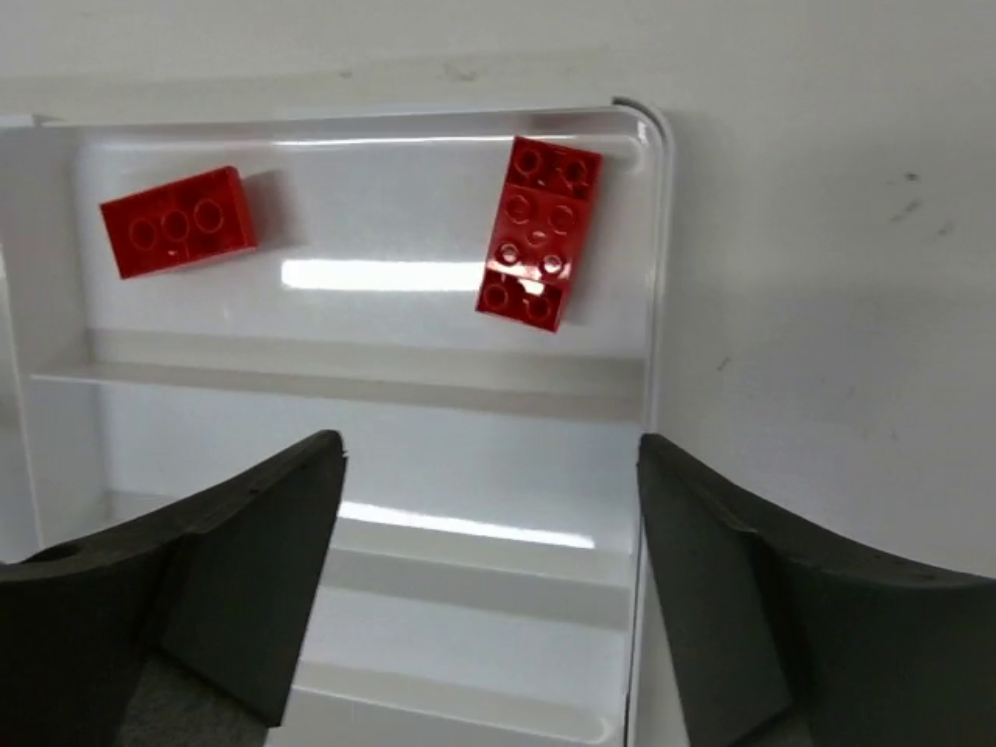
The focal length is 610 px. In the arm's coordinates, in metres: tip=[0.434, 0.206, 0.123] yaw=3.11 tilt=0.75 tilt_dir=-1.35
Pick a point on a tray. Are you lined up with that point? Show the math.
Tray: at (475, 607)
Where the gripper would land if lowered vertically: (554, 382)
Gap right in the image ≈ -0.035 m
Gap up in the image ≈ -0.103 m
Image right, in the arm's axes = (cos(yaw), sin(yaw)) = (cos(3.11), sin(3.11)) = (-1.000, 0.032)
Image up, in the arm's axes = (-sin(yaw), cos(yaw)) = (-0.032, -1.000)
Move = gap right × image right + gap up × image up = -0.035 × (-1.000, 0.032) + (-0.103) × (-0.032, -1.000) = (0.038, 0.102) m
Goal = tip + move = (0.434, 0.206) + (0.038, 0.102) = (0.472, 0.308) m
Length of the move = √(0.038² + 0.102²) = 0.109 m
Lined up (within 0.02 m)? 0.109 ≥ 0.02, so no
